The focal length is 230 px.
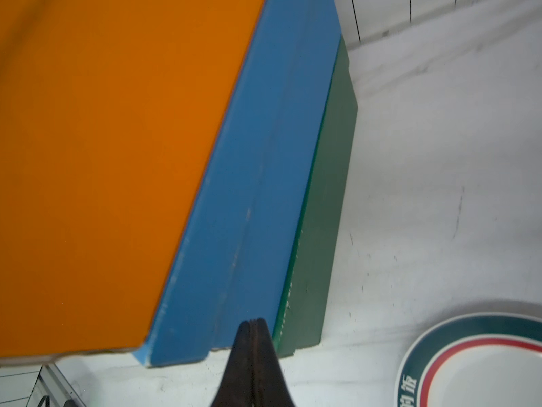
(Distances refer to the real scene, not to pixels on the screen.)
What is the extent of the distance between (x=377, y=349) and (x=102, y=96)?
310 mm

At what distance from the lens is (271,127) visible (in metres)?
0.168

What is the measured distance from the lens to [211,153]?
0.124 metres

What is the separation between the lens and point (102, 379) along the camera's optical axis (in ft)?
1.428

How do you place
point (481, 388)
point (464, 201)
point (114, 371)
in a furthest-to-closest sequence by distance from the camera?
point (114, 371), point (464, 201), point (481, 388)

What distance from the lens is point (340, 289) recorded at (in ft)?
0.970

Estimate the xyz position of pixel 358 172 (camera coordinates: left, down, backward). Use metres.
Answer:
(-0.126, -0.042, -0.344)

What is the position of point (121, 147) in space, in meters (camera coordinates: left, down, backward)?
(0.060, -0.021, -0.086)

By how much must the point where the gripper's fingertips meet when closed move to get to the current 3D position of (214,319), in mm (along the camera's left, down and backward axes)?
(27, 13, -36)

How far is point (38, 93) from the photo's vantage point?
0.065 meters

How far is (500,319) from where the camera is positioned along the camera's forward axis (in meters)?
0.214

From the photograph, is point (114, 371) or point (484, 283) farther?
point (114, 371)

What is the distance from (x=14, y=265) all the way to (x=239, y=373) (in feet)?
0.244

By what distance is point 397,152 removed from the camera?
12.90 inches

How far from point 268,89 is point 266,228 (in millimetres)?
93

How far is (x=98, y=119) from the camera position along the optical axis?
79mm

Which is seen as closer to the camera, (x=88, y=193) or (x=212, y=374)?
(x=88, y=193)

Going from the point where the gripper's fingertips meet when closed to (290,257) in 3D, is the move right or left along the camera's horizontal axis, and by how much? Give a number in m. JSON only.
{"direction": "right", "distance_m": 0.024}

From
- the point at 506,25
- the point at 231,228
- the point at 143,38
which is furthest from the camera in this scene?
the point at 506,25

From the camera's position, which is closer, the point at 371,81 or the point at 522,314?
the point at 522,314

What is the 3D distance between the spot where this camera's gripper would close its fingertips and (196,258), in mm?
46

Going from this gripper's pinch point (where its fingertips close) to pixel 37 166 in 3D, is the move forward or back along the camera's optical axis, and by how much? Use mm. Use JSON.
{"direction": "back", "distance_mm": 29}

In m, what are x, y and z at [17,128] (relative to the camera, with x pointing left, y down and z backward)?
(0.076, -0.021, -0.062)

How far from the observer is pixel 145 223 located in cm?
9.6

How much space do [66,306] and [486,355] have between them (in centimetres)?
30.7

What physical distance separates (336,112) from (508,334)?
0.251 metres

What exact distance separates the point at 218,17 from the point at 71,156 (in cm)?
10.2
